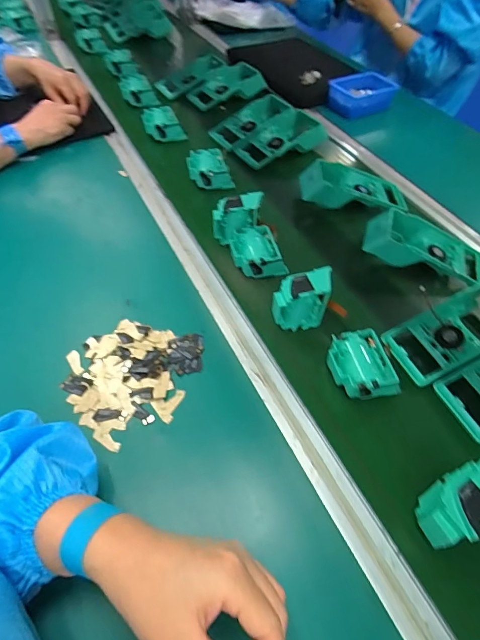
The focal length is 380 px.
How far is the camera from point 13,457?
294 mm

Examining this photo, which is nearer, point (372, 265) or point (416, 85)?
point (372, 265)

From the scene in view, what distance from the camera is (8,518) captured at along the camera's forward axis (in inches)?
10.53

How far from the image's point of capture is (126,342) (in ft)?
1.590

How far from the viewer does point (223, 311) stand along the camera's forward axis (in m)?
0.523

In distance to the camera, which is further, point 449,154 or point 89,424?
point 449,154

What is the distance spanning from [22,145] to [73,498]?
2.234 ft

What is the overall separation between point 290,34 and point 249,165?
0.874 meters

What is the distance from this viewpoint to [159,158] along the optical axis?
79.1cm

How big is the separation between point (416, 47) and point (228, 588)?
1.336 meters

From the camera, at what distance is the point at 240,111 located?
0.841 metres

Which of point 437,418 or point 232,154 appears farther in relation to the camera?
point 232,154

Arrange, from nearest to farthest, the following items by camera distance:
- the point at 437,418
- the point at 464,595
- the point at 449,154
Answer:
the point at 464,595 → the point at 437,418 → the point at 449,154

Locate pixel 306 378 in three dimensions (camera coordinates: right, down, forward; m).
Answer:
(0.088, 0.077, 0.498)

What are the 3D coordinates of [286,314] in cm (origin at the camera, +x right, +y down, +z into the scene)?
(5.9, -0.7, 48.2)

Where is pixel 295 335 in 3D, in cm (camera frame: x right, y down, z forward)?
(7.4, 2.1, 50.8)

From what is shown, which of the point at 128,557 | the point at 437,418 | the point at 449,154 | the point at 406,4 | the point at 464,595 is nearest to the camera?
the point at 128,557

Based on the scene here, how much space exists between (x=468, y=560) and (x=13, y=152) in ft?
2.984

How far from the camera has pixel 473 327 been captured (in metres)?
0.543

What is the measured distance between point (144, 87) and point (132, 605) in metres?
1.000

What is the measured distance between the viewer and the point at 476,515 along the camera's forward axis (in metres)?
0.317

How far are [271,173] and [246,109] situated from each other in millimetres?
198

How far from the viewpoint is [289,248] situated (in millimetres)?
626
